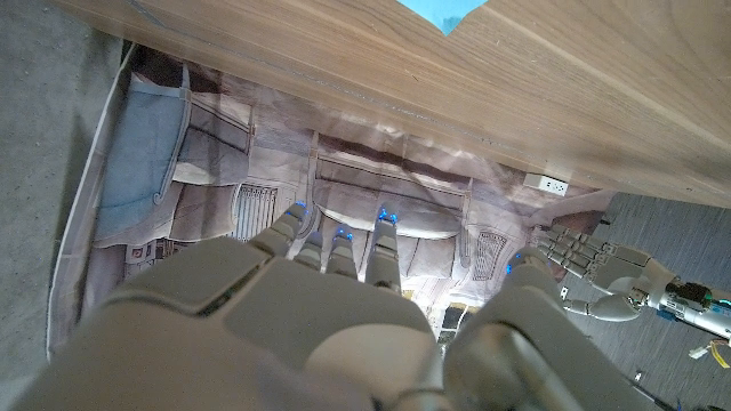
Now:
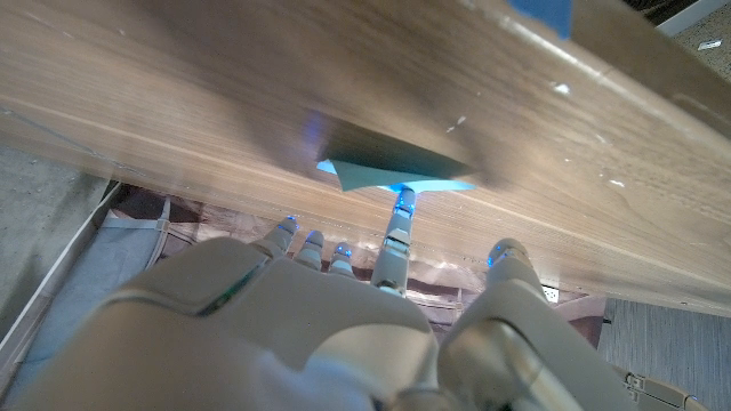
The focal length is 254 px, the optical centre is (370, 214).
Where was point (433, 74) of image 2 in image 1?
out of view
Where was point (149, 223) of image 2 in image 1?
[172, 90]
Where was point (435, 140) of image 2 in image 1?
out of view
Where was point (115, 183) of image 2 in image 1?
[130, 43]
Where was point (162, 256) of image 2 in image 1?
[191, 126]
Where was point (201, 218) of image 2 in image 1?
[222, 89]
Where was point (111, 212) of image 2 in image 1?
[134, 76]
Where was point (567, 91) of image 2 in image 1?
out of view
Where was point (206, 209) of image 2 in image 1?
[224, 79]
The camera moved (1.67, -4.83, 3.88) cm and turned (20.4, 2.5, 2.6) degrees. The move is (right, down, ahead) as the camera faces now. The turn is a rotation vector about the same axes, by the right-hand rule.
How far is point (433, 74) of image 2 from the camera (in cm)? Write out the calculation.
Same point in image 1: out of view, so can't triangulate
Depth by eye ≈ 7.9 cm
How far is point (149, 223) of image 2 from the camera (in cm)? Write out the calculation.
Same point in image 1: (172, 90)
Lens distortion: small, but non-square pixels can throw off triangulation
Depth by eye ≈ 62.5 cm
